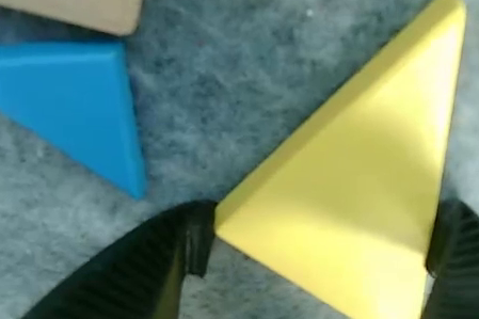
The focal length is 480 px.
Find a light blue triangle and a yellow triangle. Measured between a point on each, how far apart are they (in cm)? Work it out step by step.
Light blue triangle: pixel (62, 91), depth ≈ 8.9 cm
Yellow triangle: pixel (354, 184), depth ≈ 9.9 cm
Offset across the image ≈ 6.0 cm
Depth offset = 9.9 − 8.9 = 1.0 cm
Total distance = √(offset across the image² + depth offset²) = √(6.0² + 1.0²) = 6.1 cm
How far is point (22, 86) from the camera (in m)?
0.089
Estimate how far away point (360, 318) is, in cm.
11.6
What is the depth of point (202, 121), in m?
0.101
